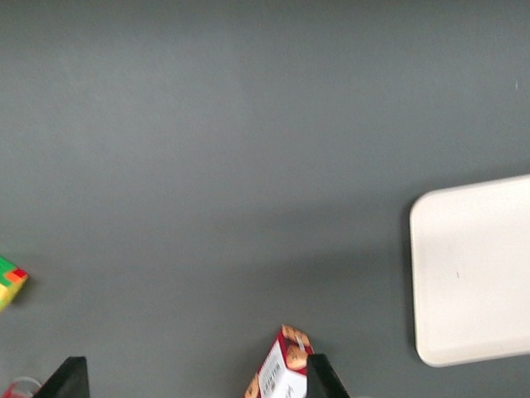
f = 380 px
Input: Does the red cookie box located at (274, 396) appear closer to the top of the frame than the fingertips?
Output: No.
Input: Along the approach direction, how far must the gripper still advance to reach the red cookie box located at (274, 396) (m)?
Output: Approx. 0.303 metres.
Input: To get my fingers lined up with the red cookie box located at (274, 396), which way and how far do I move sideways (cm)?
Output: 8.3 centimetres to the right.
